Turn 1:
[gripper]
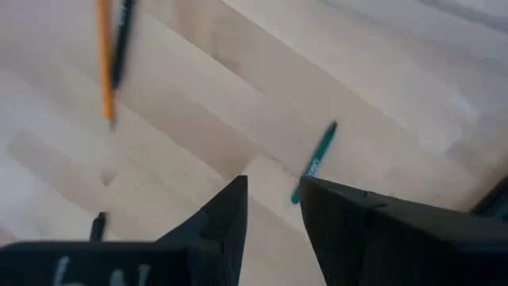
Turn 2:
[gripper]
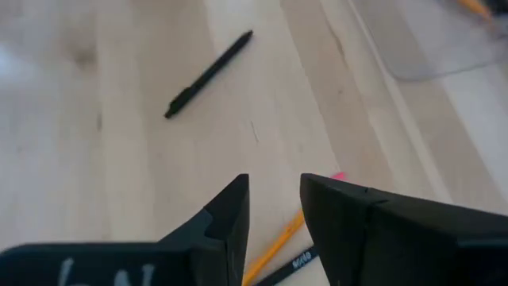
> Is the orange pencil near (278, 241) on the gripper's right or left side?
right
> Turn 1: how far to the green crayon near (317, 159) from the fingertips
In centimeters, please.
14.0
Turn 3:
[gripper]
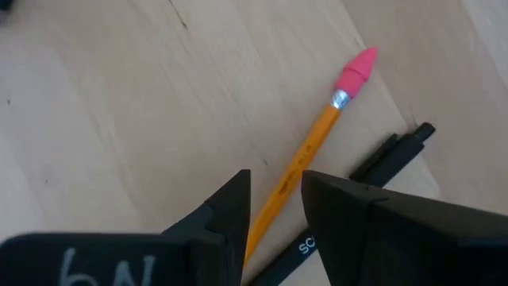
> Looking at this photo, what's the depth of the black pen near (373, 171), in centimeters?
11.7
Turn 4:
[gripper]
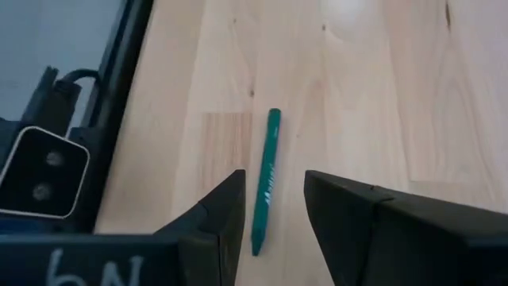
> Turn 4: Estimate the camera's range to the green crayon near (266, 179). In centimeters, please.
15.3
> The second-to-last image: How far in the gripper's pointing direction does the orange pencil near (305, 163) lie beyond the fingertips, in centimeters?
1.4
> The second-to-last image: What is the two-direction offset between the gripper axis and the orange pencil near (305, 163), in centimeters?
right: 1.4, up: 0.4
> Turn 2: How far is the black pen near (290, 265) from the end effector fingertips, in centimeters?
15.4
